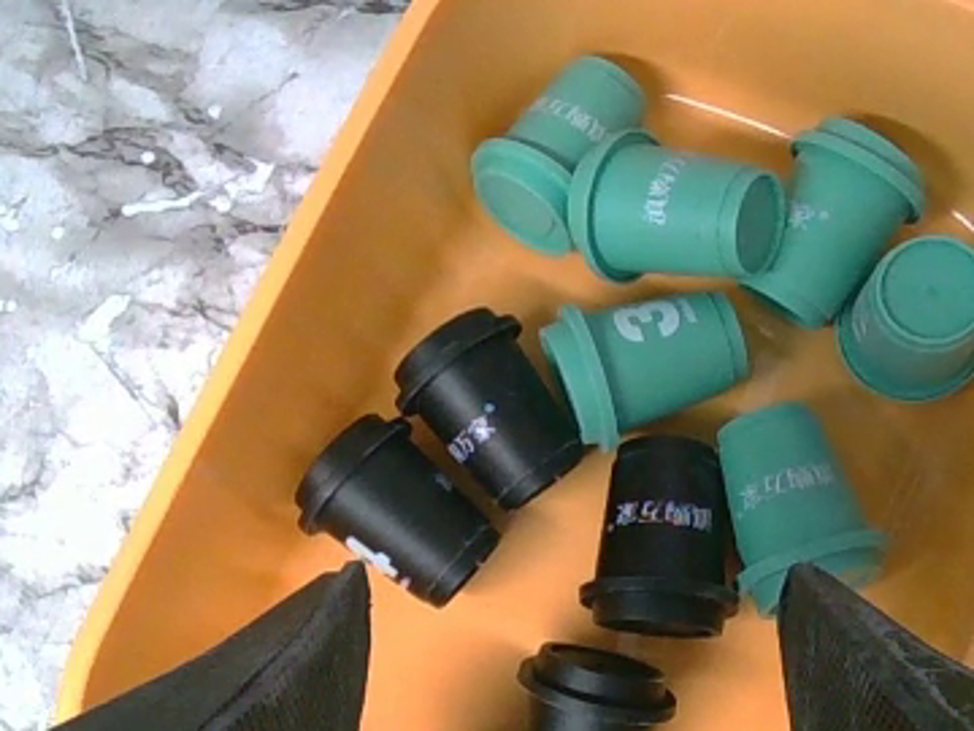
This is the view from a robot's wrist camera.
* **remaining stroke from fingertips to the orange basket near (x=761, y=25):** 15.6 cm
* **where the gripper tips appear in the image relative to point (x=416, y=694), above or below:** above
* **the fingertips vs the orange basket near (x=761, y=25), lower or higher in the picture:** lower
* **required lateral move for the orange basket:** right
